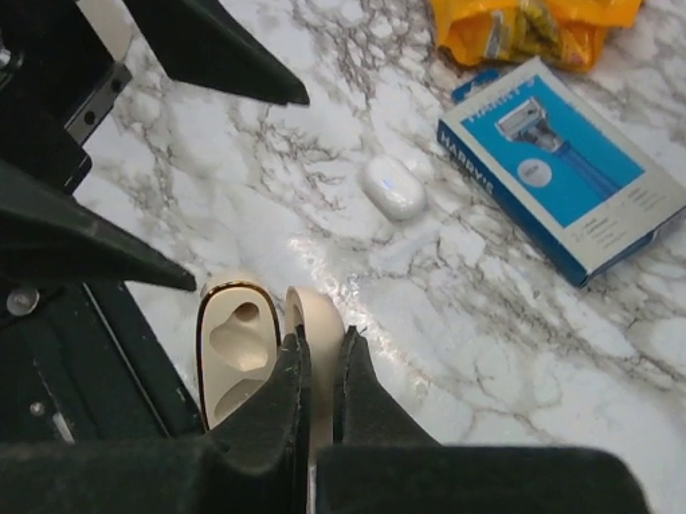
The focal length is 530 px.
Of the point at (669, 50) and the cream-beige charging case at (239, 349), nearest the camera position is the cream-beige charging case at (239, 349).
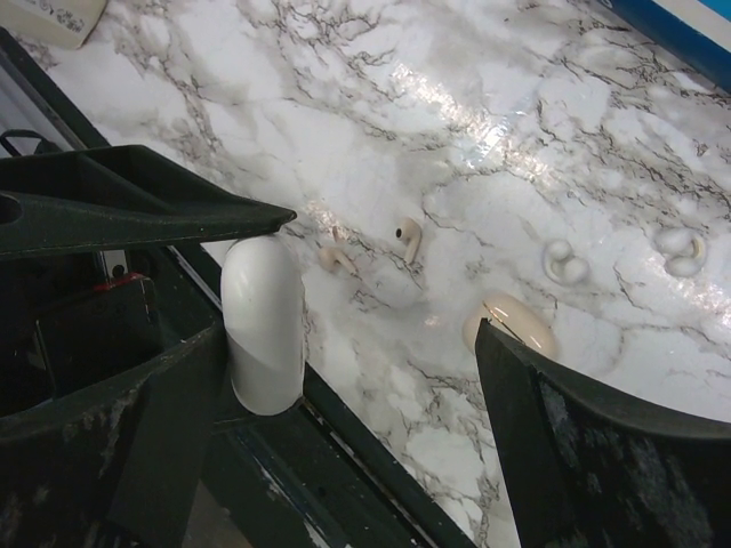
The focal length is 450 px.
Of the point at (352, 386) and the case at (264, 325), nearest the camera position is the case at (264, 325).
